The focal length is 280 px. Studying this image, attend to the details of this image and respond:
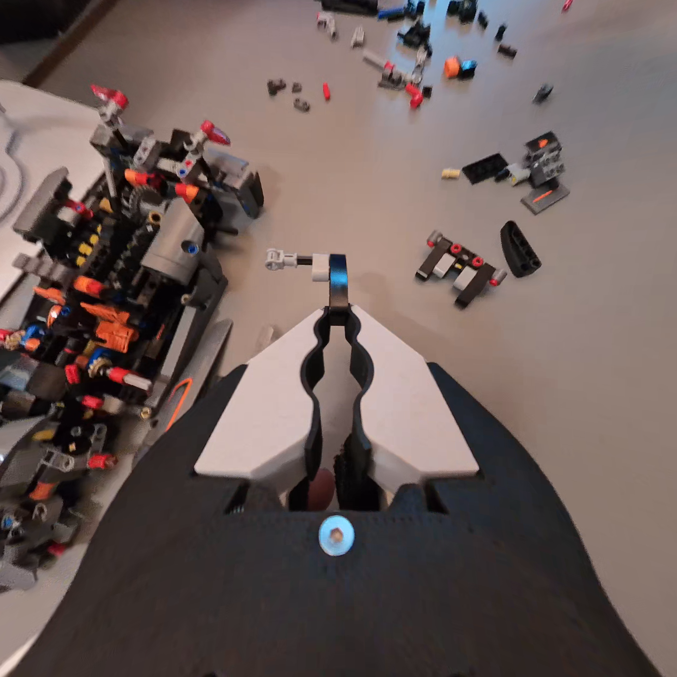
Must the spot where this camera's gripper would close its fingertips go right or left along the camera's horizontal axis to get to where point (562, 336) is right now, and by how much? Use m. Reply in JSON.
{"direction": "right", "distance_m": 0.144}

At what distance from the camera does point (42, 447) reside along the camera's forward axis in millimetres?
137

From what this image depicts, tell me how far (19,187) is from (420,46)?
0.357 meters

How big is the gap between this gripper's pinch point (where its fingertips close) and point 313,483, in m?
0.101

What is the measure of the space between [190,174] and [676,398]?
33.7 cm

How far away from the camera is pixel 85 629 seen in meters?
0.040

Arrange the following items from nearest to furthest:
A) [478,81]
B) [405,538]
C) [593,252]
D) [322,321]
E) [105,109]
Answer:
[405,538]
[322,321]
[105,109]
[593,252]
[478,81]

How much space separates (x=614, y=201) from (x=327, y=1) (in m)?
0.316

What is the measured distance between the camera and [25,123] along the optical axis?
9.67 inches

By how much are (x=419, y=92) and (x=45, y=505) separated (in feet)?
1.240

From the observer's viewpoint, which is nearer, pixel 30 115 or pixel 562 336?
pixel 562 336

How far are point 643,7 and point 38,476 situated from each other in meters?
0.587

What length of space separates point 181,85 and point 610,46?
382 millimetres

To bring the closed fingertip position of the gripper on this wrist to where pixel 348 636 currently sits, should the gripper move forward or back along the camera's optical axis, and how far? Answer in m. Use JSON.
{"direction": "back", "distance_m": 0.113}

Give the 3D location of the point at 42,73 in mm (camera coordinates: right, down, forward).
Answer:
(-281, -251, 269)

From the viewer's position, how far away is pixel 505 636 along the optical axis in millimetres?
39

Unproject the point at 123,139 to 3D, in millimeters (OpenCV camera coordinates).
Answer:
(-145, -134, 192)

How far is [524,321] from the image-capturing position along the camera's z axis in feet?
0.611

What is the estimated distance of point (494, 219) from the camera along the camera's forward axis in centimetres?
20.8

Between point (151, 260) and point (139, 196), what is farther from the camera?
point (139, 196)

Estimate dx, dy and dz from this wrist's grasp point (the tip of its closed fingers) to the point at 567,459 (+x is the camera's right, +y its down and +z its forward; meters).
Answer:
(0.132, 0.085, 0.012)

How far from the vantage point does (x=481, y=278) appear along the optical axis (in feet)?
0.596

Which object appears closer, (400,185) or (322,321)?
(322,321)

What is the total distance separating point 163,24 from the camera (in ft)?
0.925

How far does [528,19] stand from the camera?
10.38 inches

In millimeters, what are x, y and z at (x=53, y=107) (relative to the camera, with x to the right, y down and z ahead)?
(-251, -204, 250)

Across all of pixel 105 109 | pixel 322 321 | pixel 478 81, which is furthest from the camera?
pixel 478 81
